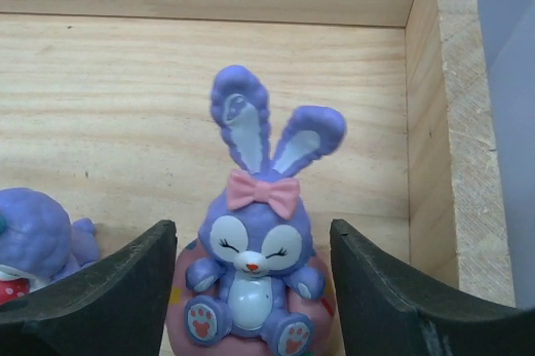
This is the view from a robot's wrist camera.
Question: How far must the arm move sideways so the gripper is aligned with the purple bunny at (15, 231)?
A. 73 mm right
B. 73 mm left
Answer: B

